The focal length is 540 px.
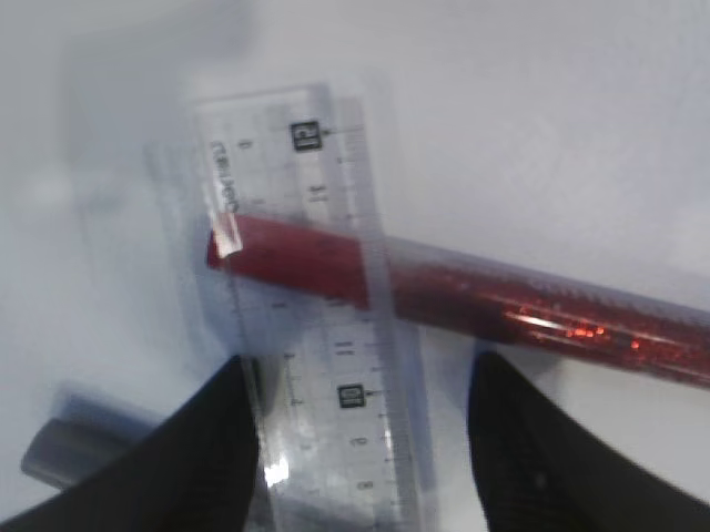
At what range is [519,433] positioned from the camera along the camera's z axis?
88 mm

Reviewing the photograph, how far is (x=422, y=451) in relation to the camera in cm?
12.0

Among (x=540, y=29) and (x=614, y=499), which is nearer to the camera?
(x=614, y=499)

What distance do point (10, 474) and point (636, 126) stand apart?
0.152 m

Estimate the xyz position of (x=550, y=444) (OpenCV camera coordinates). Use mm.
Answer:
(29, 29, 82)

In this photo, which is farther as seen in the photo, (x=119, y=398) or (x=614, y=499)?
(x=119, y=398)

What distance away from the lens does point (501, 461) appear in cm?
9.7

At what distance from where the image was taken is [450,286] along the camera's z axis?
0.345 ft

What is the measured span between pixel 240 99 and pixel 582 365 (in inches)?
3.45

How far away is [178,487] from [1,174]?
2.88 inches

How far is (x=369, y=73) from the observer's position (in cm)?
10.0

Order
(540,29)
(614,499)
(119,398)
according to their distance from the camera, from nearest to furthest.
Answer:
(614,499) < (540,29) < (119,398)

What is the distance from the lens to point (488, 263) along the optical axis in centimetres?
10.7

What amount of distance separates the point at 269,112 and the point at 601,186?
64 millimetres

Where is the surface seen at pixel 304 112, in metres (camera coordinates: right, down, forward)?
(-0.009, -0.025, 0.102)

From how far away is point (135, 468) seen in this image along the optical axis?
0.250 ft

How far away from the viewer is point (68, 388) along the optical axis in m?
0.119

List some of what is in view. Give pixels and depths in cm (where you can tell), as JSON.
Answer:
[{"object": "clear ruler", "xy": [316, 334]}, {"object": "red glitter glue pen", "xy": [499, 305], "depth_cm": 10.5}]
